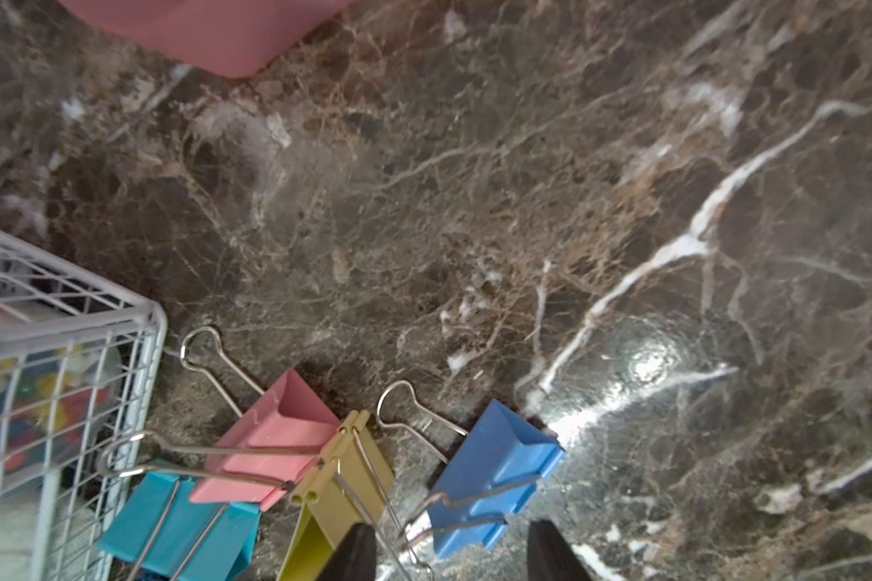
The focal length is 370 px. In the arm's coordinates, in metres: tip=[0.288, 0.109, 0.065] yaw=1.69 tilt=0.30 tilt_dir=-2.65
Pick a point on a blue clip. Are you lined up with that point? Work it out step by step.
Blue clip: at (507, 454)
Spot straight below the gripper: (463, 452)
Gap right in the picture ≈ 0.016 m
Gap up in the picture ≈ 0.007 m
Picture right, in the arm's axes = (cos(yaw), sin(yaw)) = (cos(1.69), sin(1.69)) = (-0.119, 0.993)
Picture up, in the arm's axes = (-sin(yaw), cos(yaw)) = (-0.993, -0.119)
Move = gap right × picture right + gap up × picture up = 0.016 × (-0.119, 0.993) + 0.007 × (-0.993, -0.119) = (-0.009, 0.015) m
Target = tip + move = (0.288, 0.109) + (-0.009, 0.015) = (0.279, 0.124) m
Distance to move = √((-0.009)² + 0.015²) = 0.017 m
Lined up (within 0.02 m)? 0.017 < 0.02, so yes
